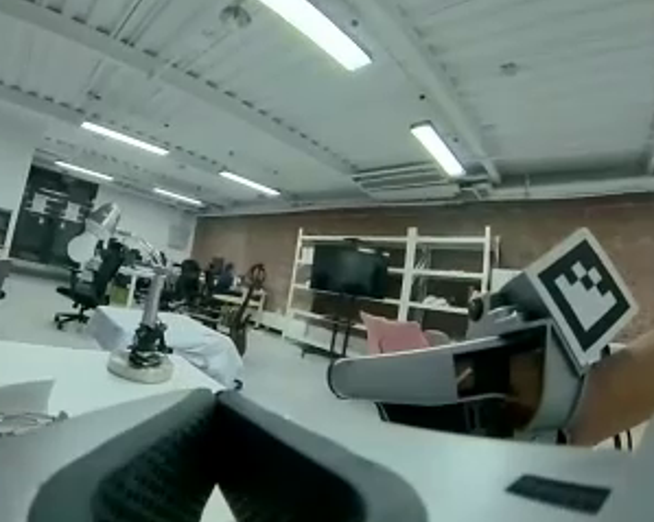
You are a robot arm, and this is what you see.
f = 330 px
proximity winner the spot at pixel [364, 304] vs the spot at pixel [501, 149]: spot at pixel [501, 149]
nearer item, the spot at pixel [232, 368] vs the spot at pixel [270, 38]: spot at pixel [232, 368]
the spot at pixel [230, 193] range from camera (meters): 4.9
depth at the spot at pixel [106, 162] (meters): 3.8
